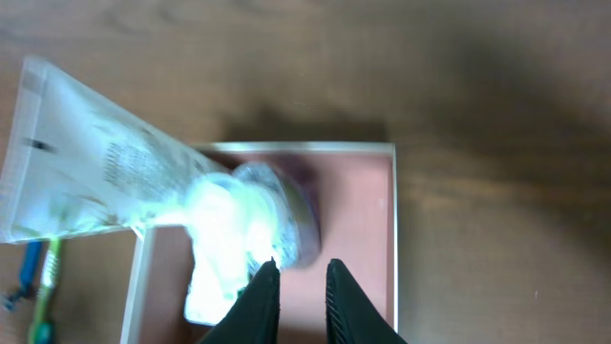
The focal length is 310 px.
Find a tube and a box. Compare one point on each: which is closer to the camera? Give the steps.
Tube: at (98, 173), depth ≈ 15.0 cm
Box: at (366, 213), depth ≈ 29.0 cm
Depths: 15.0 < 29.0
Answer: tube
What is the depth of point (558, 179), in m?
0.26
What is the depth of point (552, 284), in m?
0.25
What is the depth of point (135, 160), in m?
0.17
